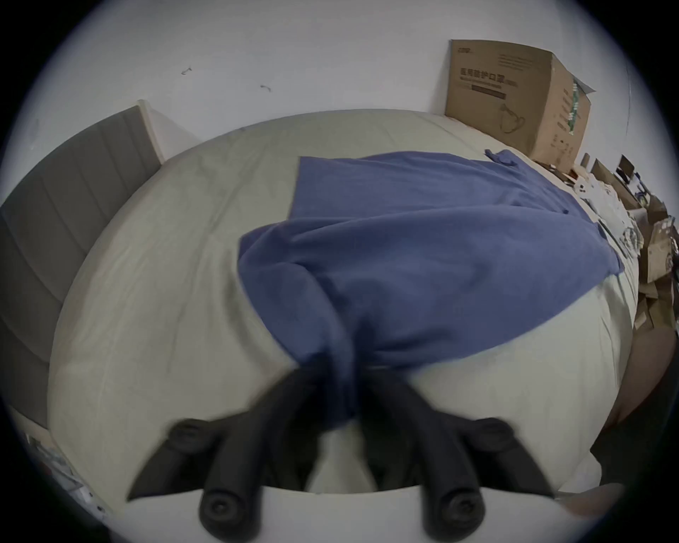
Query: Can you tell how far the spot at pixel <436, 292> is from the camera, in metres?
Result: 0.130
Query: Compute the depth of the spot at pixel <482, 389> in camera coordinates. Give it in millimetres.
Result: 91
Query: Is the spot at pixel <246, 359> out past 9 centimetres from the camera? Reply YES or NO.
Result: YES
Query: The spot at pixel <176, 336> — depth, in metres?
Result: 0.123
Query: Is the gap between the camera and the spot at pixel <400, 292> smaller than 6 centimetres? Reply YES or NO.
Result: NO
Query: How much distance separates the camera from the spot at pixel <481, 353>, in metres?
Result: 0.106
